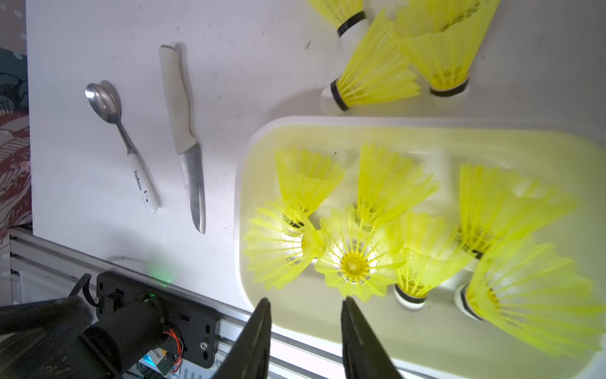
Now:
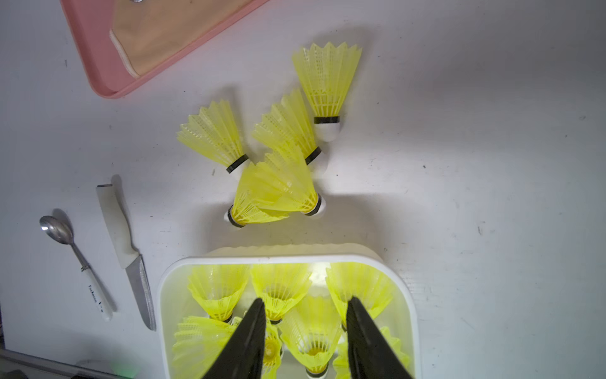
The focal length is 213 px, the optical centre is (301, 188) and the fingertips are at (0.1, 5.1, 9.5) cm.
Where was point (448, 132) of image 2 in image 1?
out of view
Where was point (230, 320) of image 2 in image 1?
[312, 218]
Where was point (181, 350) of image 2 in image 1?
[254, 240]
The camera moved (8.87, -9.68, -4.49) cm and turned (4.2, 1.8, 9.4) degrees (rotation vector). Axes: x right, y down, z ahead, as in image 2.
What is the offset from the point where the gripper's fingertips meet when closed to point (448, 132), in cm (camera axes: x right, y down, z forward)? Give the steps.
Same point in image 1: out of view, so can't triangulate
Depth ≈ 20.7 cm
Right of the camera ≈ 14.4 cm
Down from the camera ≈ -5.1 cm
Offset = (right, down, depth) − fingertips = (14.4, -5.1, 20.7) − (0.1, 5.1, 9.5) = (14.3, -10.2, 11.2) cm
Between the fingers? no
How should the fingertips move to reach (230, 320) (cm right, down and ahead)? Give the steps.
Same point in image 1: (312, 218)
Lens distortion: small, but non-square pixels can throw off triangulation
Depth ≈ 25.0 cm
Right of the camera ≈ -8.3 cm
Down from the camera ≈ 14.4 cm
Offset = (right, down, depth) − fingertips = (-8.3, 14.4, 25.0) − (0.1, 5.1, 9.5) = (-8.4, 9.3, 15.5) cm
Between the fingers? no
